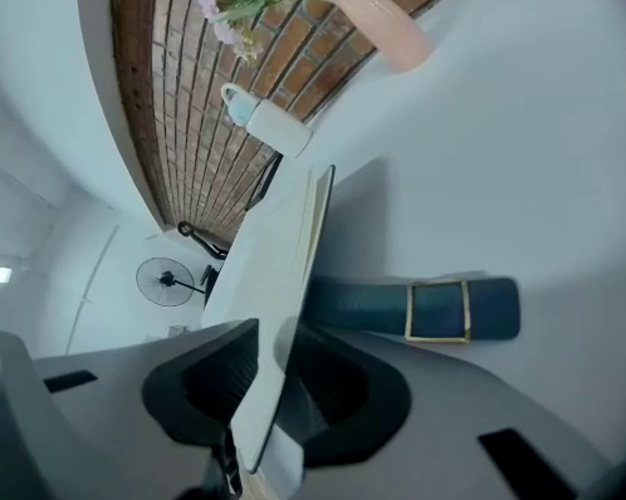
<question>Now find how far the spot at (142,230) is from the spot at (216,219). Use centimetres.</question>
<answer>around 185.2 cm</answer>
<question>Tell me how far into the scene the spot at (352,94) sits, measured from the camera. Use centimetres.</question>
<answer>around 28.6 cm</answer>
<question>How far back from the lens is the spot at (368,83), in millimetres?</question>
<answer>around 247 mm</answer>
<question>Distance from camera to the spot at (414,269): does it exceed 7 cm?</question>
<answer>yes</answer>
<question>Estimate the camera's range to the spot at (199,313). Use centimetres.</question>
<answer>around 255.6 cm</answer>
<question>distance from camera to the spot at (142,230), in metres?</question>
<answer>around 2.159 m</answer>
